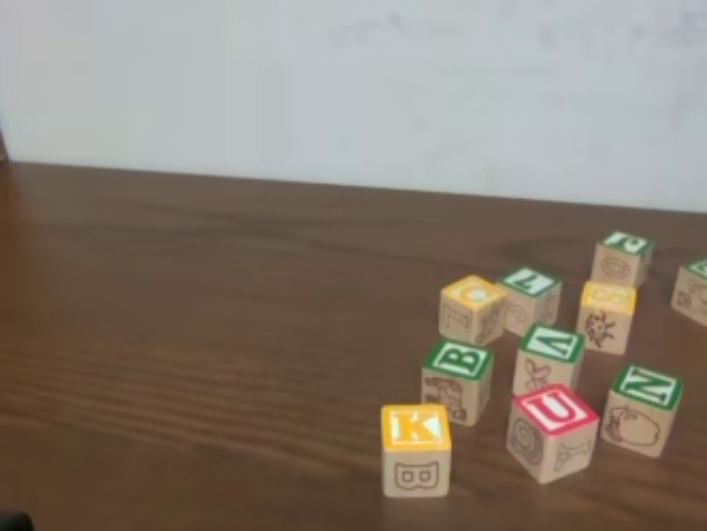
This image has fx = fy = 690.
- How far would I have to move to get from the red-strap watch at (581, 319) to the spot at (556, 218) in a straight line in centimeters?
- No red-strap watch in this image
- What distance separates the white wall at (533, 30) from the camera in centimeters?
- Approximately 54.7 cm
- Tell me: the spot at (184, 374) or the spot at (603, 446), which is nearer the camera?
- The spot at (603, 446)
